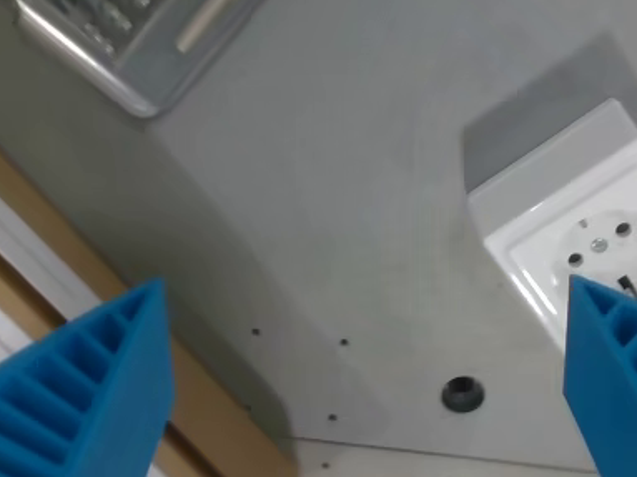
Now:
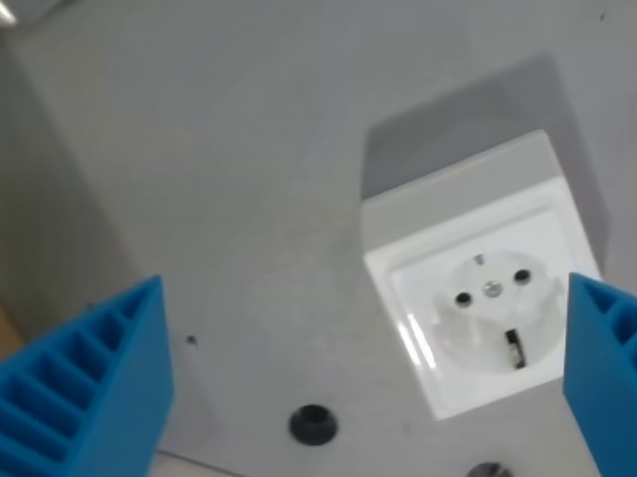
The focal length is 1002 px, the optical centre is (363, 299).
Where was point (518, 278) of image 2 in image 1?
[619, 231]
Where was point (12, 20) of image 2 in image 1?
[151, 111]
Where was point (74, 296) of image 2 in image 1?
[240, 325]
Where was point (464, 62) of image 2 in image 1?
[533, 55]
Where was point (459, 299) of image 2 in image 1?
[572, 260]
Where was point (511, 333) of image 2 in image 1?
[623, 279]
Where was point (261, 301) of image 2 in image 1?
[397, 297]
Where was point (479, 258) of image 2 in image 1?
[583, 222]
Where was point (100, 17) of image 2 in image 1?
[220, 89]
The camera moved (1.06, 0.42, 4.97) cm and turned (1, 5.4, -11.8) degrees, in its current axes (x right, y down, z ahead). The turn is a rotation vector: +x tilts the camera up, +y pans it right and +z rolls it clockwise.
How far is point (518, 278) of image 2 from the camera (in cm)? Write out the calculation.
In image 1: (619, 231)
Lens distortion: small
With the camera's turn undone = (619, 231) rotated by (-1, -5.4, 11.8) degrees = (527, 293)
Parallax in y = 293 - 278 = 15 px
Pixels from centre = 293 - 299 = -6 px
Depth = (focal length × move down - pixels from centre × move ahead) / parallax = (1002 × 0.42 - (-6) × 4.97) / 15 = (420.84 - (-29.82)) / 15 = 450.66 / 15 = 30.0 cm
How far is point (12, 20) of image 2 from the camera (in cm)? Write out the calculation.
In image 1: (151, 111)
Lens distortion: small
With the camera's turn undone = (151, 111) rotated by (-1, -5.4, 11.8) degrees = (94, 75)
Parallax in x = 94 - 12 = 82 px
Pixels from centre = 94 - 363 = -269 px
Depth = (focal length × move right - pixels from centre × move ahead) / parallax = (1002 × 1.06 - (-269) × 4.97) / 82 = (1062.12 - (-1336.93)) / 82 = 2399.05 / 82 = 29.3 cm
